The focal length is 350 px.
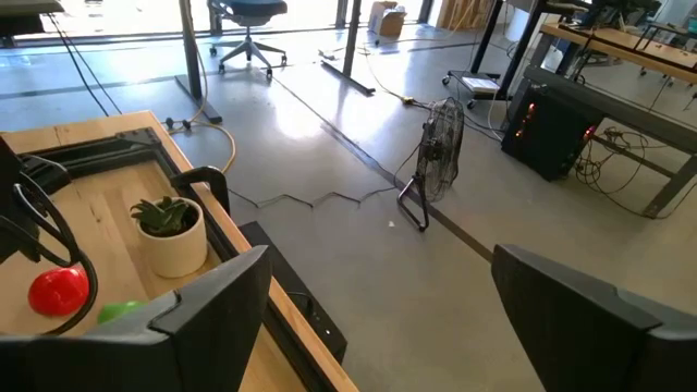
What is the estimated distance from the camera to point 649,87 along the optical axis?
3.336 m

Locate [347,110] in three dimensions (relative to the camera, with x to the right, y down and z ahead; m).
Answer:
(-0.058, -0.685, 2.833)

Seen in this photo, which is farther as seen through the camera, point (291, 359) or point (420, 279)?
point (420, 279)

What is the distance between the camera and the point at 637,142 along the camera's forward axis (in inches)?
111.99

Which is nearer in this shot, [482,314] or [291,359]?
[291,359]

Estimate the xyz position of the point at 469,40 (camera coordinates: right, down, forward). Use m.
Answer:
(1.677, -2.270, 5.136)

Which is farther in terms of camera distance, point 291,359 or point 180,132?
point 180,132

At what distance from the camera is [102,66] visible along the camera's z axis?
2.722m

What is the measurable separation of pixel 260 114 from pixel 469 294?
6.074 ft

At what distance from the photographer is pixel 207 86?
2765 mm

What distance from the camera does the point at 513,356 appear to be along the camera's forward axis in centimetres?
139.2

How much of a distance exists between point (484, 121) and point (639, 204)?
128.9cm

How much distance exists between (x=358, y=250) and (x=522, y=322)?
1.623 metres

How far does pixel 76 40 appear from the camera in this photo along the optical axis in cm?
299.2

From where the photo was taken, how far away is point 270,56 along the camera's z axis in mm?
3389

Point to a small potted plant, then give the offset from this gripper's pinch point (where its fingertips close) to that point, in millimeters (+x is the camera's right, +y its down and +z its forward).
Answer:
(168, 231), offset (-237, 24, 315)

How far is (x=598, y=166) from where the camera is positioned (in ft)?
8.295

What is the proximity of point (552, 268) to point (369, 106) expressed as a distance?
2.965 m
